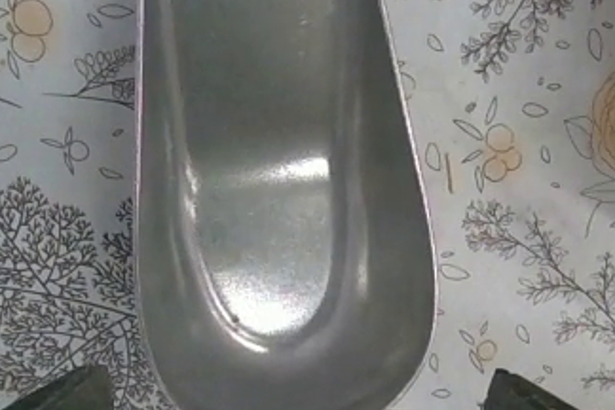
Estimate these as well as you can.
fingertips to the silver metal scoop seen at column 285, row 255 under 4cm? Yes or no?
no

